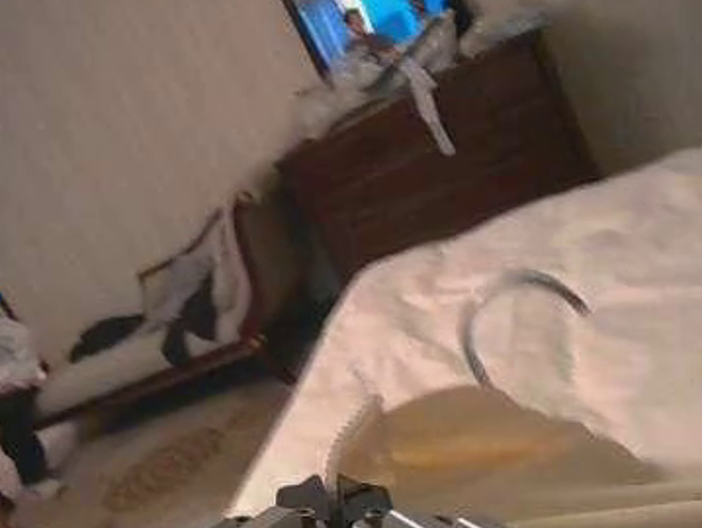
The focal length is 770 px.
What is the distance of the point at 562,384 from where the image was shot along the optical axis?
0.952 m

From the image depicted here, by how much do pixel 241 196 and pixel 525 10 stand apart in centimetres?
129.4

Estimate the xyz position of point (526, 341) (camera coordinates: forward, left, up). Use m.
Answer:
(1.114, -0.249, -0.112)

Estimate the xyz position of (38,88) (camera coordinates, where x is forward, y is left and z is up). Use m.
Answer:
(4.002, 1.659, 0.927)

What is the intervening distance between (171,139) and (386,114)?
4.340ft

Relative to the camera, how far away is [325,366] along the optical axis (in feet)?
4.645

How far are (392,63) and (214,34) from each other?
1033mm

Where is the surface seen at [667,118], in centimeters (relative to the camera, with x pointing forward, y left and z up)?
(346.2, -135.6, 62.2)

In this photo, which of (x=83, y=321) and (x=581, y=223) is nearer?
(x=581, y=223)

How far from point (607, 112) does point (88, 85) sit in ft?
8.288

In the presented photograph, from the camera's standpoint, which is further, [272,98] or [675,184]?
[272,98]

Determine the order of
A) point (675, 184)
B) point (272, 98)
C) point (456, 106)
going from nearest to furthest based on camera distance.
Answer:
point (675, 184), point (456, 106), point (272, 98)

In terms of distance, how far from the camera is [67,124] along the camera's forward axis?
4.040 meters

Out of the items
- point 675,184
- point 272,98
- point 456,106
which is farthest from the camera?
point 272,98

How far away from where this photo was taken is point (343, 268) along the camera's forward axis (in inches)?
135.56

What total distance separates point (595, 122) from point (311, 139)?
1.263 meters

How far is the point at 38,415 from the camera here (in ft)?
12.312

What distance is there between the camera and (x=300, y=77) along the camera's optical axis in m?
3.716

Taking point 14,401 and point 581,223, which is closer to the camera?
point 581,223

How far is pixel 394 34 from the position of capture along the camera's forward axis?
3523 millimetres

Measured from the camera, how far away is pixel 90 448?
3893mm

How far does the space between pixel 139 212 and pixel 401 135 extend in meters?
1.669

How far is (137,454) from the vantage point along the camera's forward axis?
11.286ft
